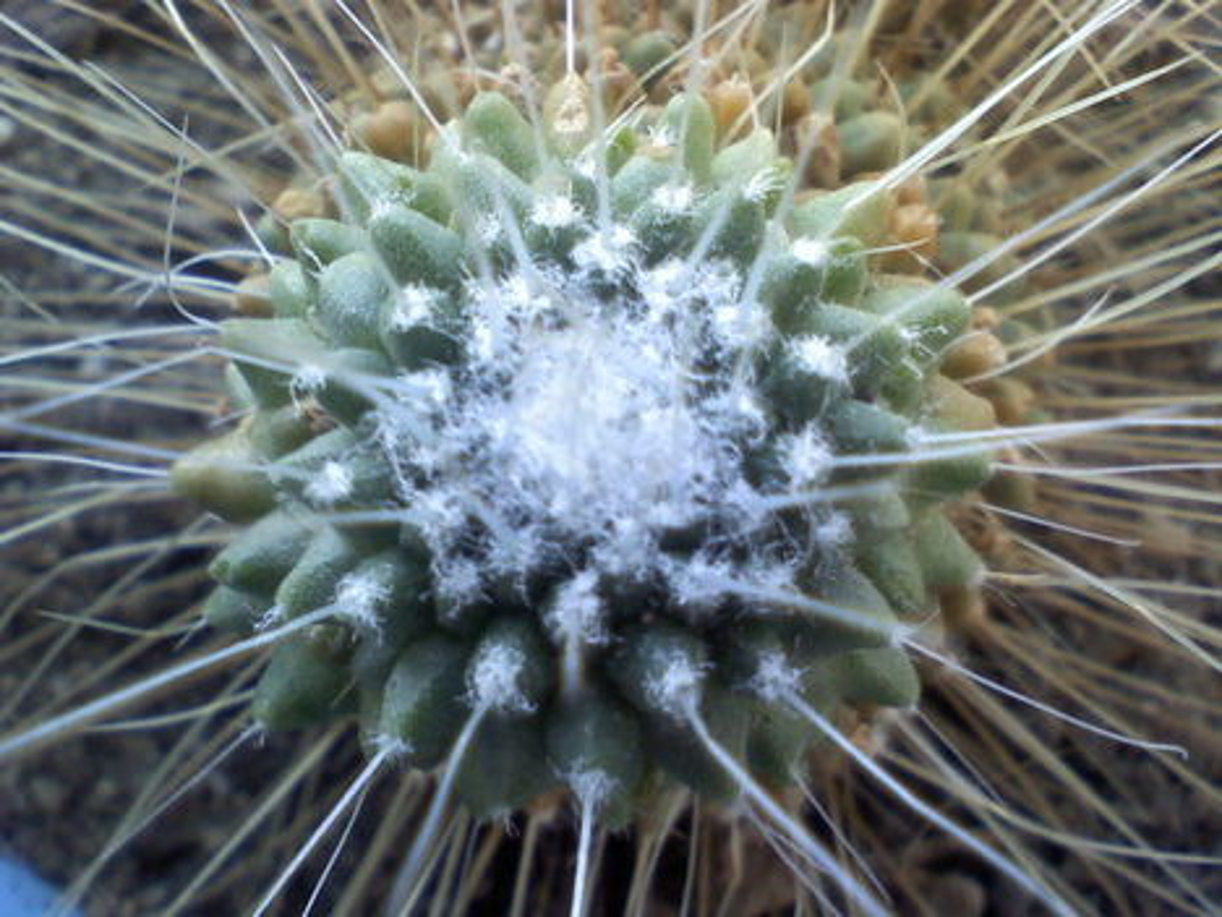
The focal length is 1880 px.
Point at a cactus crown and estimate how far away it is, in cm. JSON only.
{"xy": [591, 448], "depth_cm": 13.3}
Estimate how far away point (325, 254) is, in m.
0.155
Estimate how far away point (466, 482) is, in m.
0.136
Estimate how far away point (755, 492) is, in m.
0.138
